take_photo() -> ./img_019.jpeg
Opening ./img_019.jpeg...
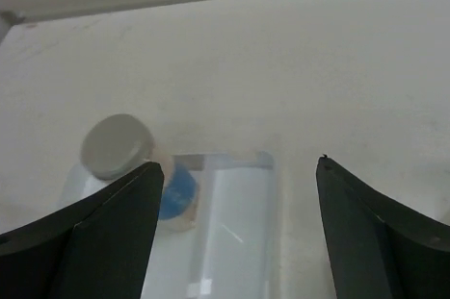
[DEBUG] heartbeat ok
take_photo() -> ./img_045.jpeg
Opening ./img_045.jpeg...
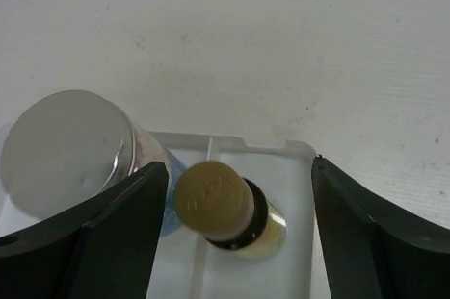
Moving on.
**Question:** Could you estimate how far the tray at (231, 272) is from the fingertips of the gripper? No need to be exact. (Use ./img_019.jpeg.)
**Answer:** Approx. 27 cm

